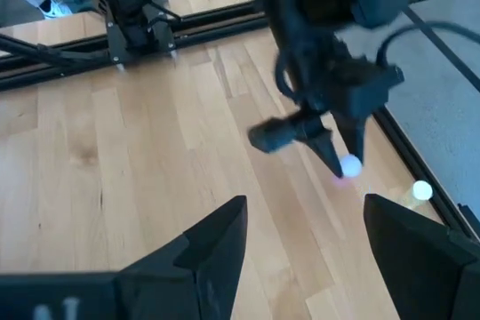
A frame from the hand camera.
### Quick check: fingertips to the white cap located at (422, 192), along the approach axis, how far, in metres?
0.261m.

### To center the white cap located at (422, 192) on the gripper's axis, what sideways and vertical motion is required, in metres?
0.185m right and 0.130m down.

